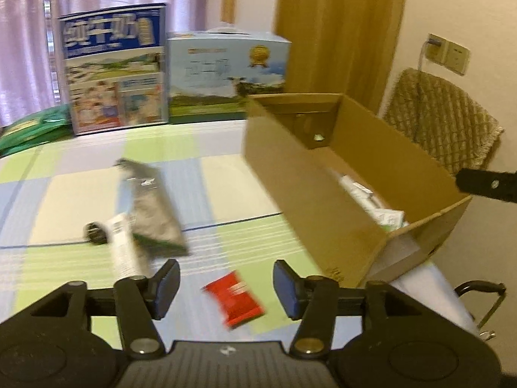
Question: Could you figure out which of the grey-green pouch and the white tube is farther away? Reply in plain English.
Answer: The grey-green pouch.

Question: Tell me which of the checked tablecloth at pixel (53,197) and the green bag is more distant from the lens. Reply in plain English.
Answer: Probably the green bag.

Question: the red packet how wide
(Unit: centimetres) Reply in plain English.
Answer: It's about 4.0 cm across.

Question: Range to the quilted cover? (Unit: centimetres) Reply in plain English.
Answer: Maybe 63.1 cm.

